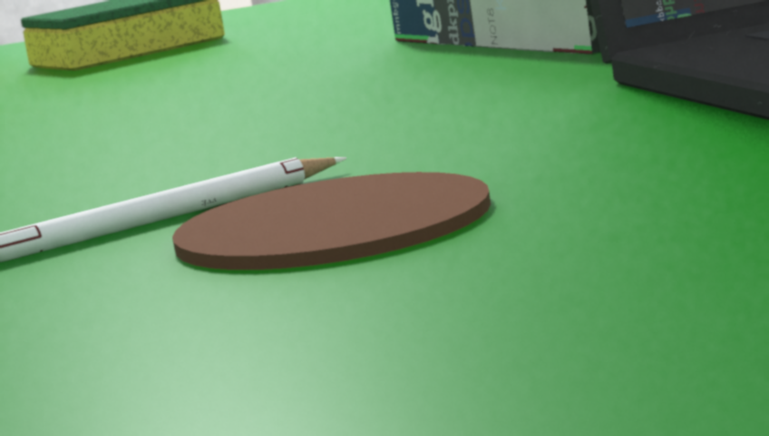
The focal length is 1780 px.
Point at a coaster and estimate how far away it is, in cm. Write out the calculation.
Location: (331, 221)
Edge pixels: (173, 243), (490, 198)
Size in pixels = √((490 − 173)² + (243 − 198)²) = 320 px
Real size ≈ 9.1 cm
Depth = focal length × real size ÷ size in pixels = 1780 × 9.1 ÷ 320 = 50.6 cm
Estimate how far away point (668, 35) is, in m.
0.69
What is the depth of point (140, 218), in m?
0.56
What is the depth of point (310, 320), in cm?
42.4
